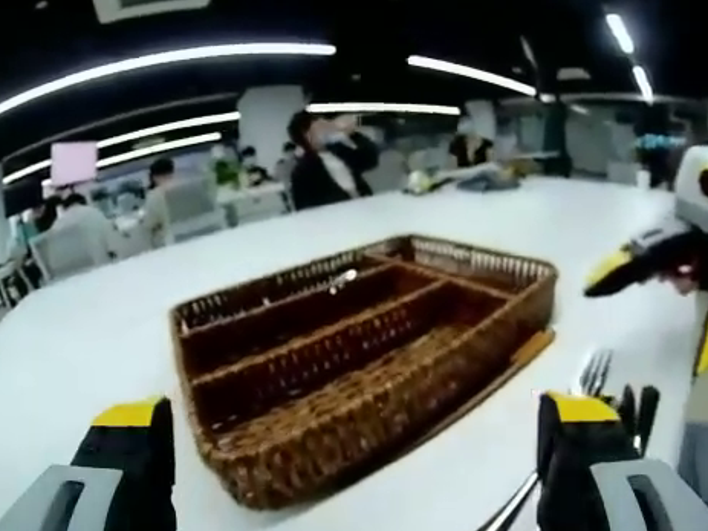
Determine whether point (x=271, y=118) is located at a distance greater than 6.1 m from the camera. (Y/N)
N.
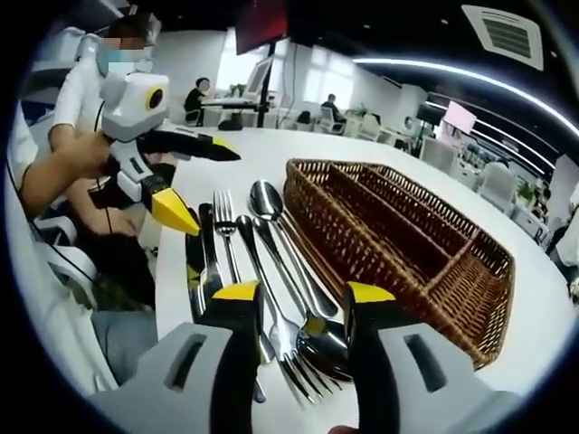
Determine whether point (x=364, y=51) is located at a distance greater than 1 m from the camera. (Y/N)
Y.
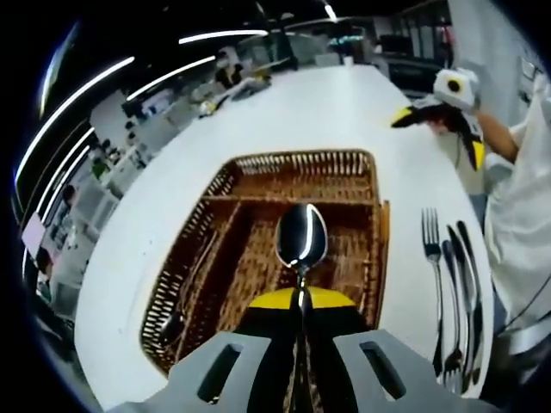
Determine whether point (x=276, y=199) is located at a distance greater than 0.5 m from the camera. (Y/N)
N.
